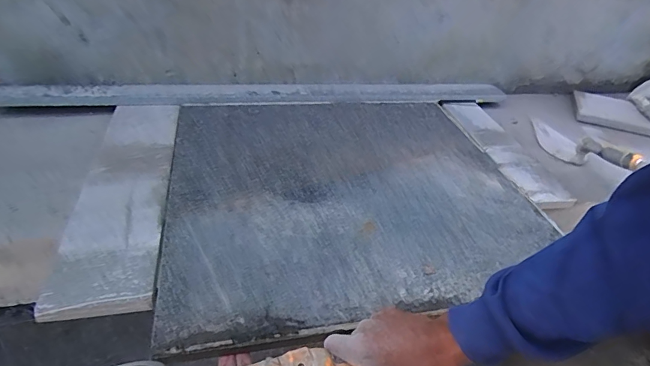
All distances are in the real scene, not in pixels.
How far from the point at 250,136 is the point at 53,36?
46.6 cm

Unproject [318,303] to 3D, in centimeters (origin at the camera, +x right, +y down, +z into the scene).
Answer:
(-0.8, 14.8, 50.7)

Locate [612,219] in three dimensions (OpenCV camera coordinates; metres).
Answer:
(0.235, 0.030, 0.338)

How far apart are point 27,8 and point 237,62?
1.361ft

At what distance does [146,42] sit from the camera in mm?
911

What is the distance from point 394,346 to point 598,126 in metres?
0.961

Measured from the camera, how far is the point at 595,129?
106.2 cm

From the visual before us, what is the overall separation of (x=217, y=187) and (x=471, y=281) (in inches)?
16.03

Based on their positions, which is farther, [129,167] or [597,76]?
[597,76]

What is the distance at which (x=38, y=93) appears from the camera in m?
0.847

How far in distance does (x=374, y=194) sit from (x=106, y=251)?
41.1 centimetres

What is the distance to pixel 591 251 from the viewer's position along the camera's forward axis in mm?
355

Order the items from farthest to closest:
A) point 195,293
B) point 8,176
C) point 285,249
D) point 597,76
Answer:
point 597,76 > point 8,176 > point 285,249 > point 195,293

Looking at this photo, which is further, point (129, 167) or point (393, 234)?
point (129, 167)

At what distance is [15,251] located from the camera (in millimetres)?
595

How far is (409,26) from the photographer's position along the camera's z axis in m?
1.017

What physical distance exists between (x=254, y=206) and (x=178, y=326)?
22.4 cm

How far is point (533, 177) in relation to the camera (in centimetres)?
79.2

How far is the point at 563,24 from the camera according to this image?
1113mm

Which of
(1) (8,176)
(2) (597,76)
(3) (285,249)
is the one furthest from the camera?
(2) (597,76)

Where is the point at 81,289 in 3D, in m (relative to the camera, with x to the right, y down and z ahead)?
(-0.295, 0.129, 0.502)

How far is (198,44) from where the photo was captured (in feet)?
3.067

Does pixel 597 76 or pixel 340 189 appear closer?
pixel 340 189
